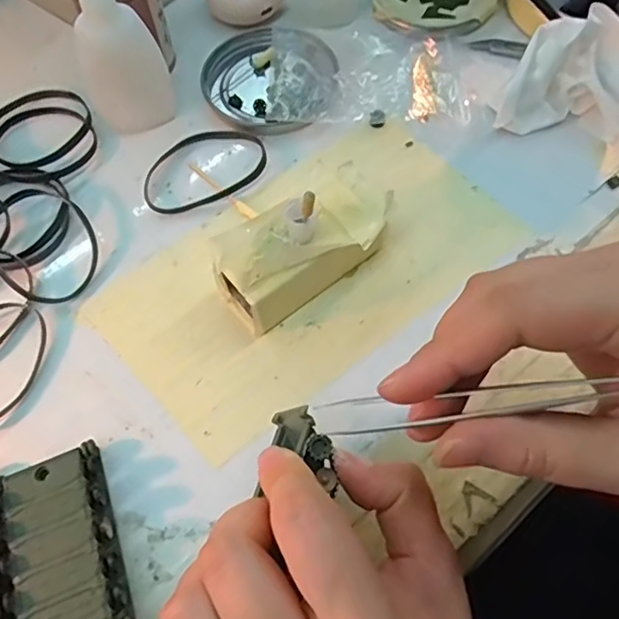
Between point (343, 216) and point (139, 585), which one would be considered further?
point (343, 216)

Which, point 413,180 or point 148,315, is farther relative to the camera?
point 413,180

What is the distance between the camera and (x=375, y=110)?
12.74 inches

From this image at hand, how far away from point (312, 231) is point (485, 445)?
0.131 meters

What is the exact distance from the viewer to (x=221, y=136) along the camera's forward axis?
330 millimetres

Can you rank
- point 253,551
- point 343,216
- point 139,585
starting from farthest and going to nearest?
1. point 343,216
2. point 139,585
3. point 253,551

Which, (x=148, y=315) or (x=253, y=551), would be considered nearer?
(x=253, y=551)

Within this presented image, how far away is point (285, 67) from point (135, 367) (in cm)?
20.1

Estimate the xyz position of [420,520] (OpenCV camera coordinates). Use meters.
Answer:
(0.036, 0.069, 0.192)

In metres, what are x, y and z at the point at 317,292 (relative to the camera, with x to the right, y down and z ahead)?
(0.004, -0.008, 0.285)

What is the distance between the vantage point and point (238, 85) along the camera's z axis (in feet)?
1.149

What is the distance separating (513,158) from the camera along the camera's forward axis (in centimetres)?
31.5

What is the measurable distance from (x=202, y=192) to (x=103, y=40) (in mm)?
87

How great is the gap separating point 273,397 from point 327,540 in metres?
0.111

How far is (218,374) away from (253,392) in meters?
0.018

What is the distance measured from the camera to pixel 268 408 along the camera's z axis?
0.854ft

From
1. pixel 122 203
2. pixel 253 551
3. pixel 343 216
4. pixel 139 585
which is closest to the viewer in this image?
pixel 253 551

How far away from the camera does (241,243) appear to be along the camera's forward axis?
256mm

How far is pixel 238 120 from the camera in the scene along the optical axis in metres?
0.334

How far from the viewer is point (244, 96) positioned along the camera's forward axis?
1.130 ft

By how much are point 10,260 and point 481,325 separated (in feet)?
0.786

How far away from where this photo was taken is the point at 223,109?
0.344 meters

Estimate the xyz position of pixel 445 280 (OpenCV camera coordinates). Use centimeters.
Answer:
(6.6, -1.4, 28.3)
